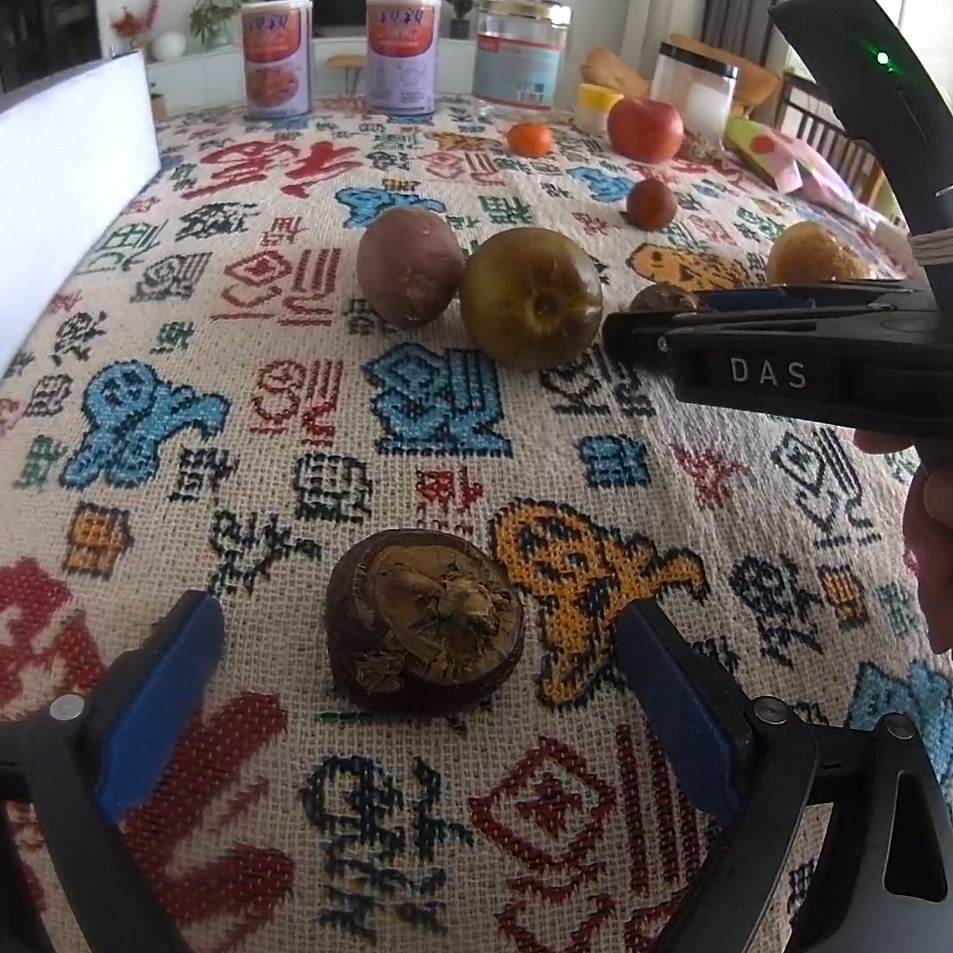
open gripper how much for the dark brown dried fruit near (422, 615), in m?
0.040 metres

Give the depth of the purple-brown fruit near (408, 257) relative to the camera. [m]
0.162 metres

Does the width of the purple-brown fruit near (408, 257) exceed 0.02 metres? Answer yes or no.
Yes

